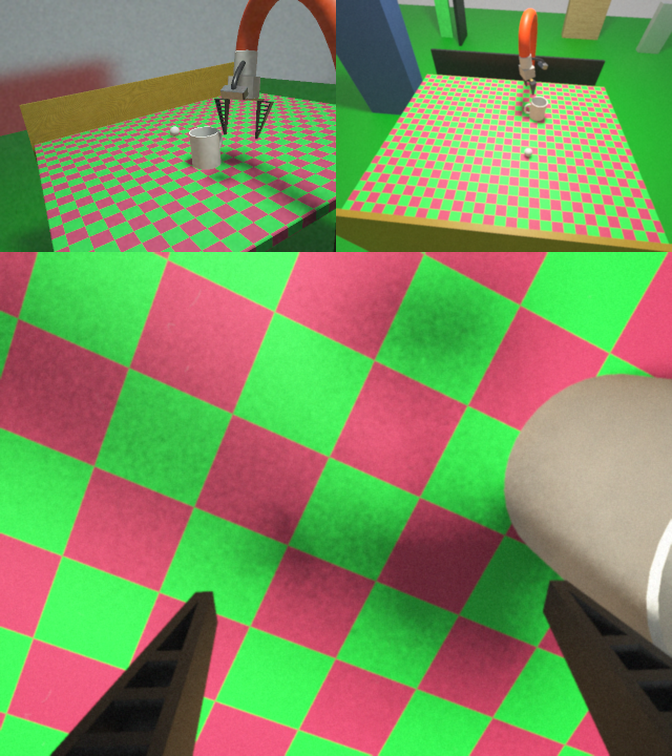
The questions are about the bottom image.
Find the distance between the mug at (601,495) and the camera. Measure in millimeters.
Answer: The depth is 166 millimeters.
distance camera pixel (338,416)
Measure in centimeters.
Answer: Approximately 22.8 centimeters.
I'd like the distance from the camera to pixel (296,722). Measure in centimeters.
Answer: Looks like 27.1 centimeters.
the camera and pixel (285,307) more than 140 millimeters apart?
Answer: yes
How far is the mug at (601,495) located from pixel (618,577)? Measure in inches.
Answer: About 1.0 inches.
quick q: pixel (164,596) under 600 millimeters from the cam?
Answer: yes
